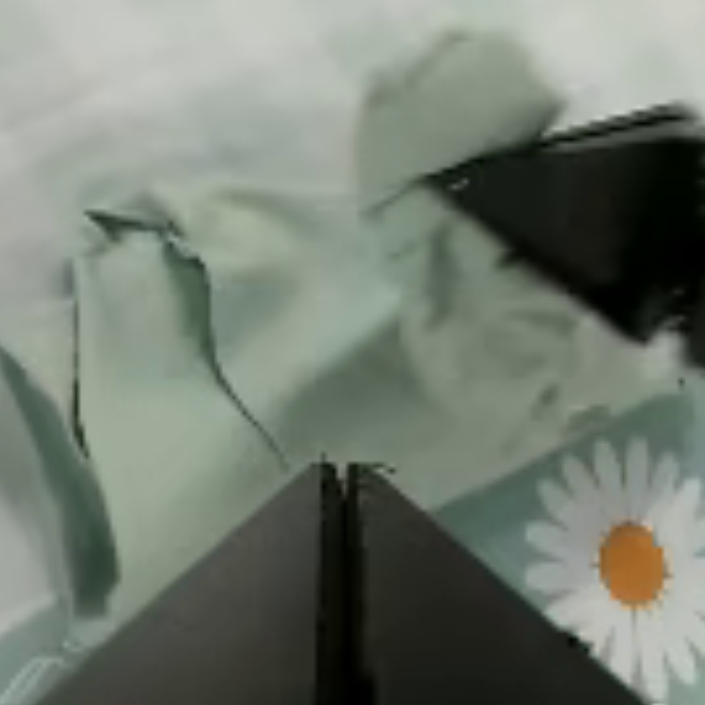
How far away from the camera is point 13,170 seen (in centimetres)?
49.1

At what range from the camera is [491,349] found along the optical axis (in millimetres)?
561

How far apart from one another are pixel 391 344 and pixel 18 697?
0.683 ft

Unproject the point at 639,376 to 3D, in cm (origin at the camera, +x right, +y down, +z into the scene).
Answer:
(13.6, 1.1, 60.2)

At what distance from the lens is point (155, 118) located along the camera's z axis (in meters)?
0.523

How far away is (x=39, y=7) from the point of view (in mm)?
510

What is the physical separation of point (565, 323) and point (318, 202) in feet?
0.408

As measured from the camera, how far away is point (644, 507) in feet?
1.947

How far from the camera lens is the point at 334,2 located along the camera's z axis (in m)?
0.576

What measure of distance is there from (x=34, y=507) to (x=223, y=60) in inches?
8.19

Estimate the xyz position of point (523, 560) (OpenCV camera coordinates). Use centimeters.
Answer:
(7.5, 9.1, 55.8)

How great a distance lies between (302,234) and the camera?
54.3cm

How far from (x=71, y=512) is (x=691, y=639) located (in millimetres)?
295

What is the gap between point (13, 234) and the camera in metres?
0.486

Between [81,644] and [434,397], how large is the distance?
0.600 feet

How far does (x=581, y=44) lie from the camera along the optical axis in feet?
2.095

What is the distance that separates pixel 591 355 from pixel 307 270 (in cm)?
14.2

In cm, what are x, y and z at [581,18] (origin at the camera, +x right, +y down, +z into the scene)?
(11.7, -17.1, 64.2)
